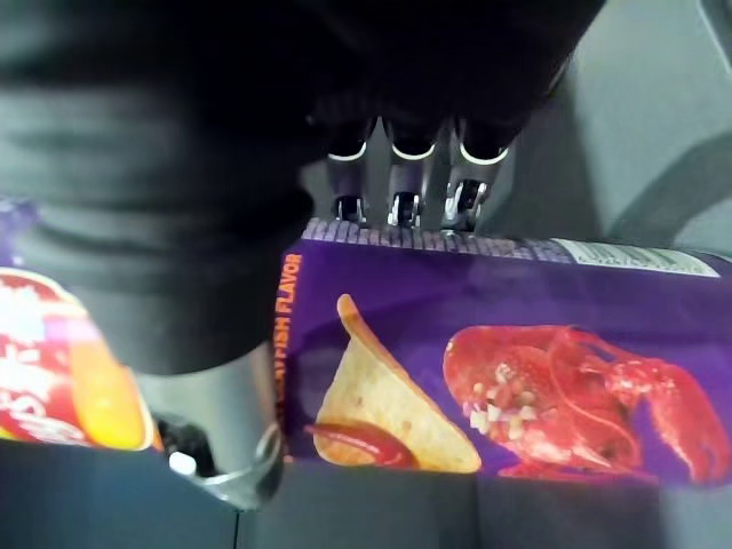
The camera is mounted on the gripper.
Q1. Report the depth value at the point at (x=69, y=309). Use cm. Roughly is fine.
A1. Approx. 8 cm.

Q2. Please estimate how far the point at (x=118, y=443) lies from the point at (x=400, y=356). Use cm. Roughly is fine.
A2. Approx. 8 cm.

Q3. Estimate the extra distance from the camera to the point at (x=626, y=525) compared with the point at (x=118, y=443). Use cm. Roughly is fine.
A3. Approx. 5 cm.

Q4. Camera-to-point at (x=214, y=468) range, in cm? Roughly is fine.
A4. Approx. 7 cm.

